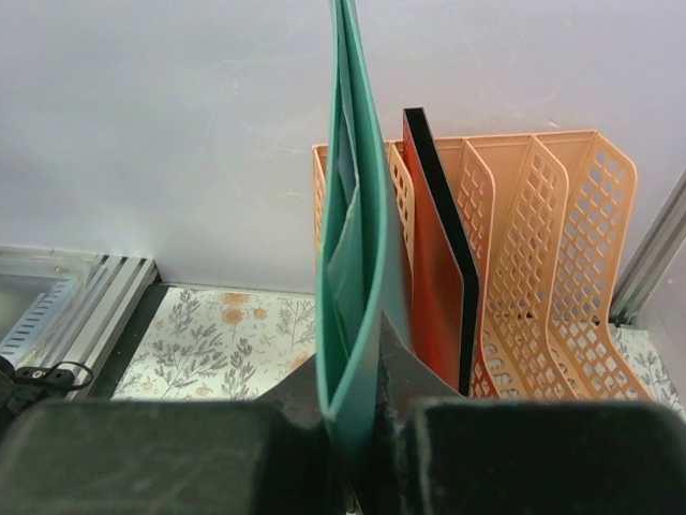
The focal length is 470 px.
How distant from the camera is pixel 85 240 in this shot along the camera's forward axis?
722 mm

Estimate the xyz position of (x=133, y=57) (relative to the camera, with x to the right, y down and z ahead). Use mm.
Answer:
(-230, -220, 521)

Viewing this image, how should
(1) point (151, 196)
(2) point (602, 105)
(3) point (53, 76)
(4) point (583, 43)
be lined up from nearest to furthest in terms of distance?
(4) point (583, 43) < (2) point (602, 105) < (3) point (53, 76) < (1) point (151, 196)

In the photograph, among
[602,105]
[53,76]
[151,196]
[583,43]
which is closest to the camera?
[583,43]

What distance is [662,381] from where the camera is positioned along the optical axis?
0.587 m

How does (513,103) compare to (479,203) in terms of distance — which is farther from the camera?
(513,103)

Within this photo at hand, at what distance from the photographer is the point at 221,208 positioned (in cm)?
65.3

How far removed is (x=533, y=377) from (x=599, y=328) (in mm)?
98

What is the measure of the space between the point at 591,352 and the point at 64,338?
0.688 meters

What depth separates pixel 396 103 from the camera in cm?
52.4

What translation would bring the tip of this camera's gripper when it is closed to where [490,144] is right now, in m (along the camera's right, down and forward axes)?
(0.154, -0.144, 0.351)

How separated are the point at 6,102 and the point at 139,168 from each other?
16.1 centimetres

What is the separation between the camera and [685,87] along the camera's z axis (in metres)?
0.477

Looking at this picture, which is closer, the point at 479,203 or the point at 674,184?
the point at 479,203

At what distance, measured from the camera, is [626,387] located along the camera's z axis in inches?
19.76

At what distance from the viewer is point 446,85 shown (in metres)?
0.504

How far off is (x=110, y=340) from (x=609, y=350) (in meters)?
0.626

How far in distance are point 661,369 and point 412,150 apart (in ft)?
1.580

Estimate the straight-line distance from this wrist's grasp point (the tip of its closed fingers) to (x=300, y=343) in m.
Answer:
0.488

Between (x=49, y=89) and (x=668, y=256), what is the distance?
0.807 m

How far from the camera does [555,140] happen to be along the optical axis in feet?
1.668

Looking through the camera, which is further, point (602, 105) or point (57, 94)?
point (57, 94)

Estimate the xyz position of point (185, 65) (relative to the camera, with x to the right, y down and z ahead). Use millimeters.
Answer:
(-173, -212, 522)

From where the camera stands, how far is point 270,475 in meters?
0.033

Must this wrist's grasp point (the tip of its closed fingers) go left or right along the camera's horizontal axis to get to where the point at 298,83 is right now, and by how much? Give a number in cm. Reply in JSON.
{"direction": "left", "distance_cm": 5.6}

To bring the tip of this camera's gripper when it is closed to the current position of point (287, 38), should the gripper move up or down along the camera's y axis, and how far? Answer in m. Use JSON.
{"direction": "up", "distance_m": 0.250}

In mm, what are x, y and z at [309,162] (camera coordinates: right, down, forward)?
(-42, -119, 587)
